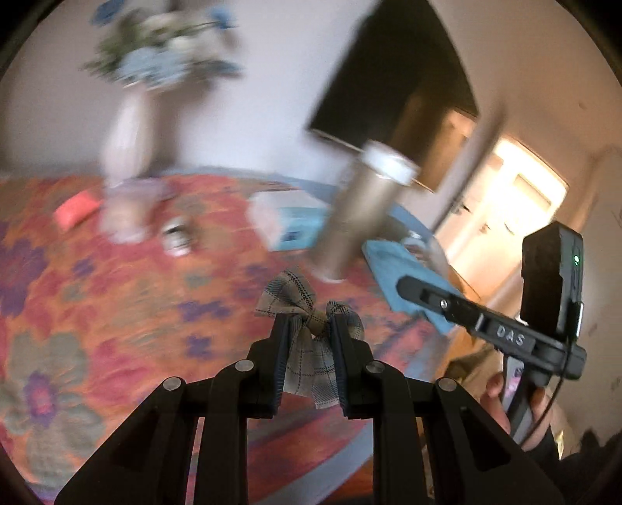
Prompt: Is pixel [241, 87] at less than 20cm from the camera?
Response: No.

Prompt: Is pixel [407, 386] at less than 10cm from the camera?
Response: Yes.

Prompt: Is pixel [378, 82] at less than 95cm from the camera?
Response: Yes.

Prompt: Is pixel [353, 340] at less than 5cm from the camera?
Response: No.

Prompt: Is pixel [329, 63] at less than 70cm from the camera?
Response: Yes.

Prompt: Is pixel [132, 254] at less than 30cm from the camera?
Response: Yes.

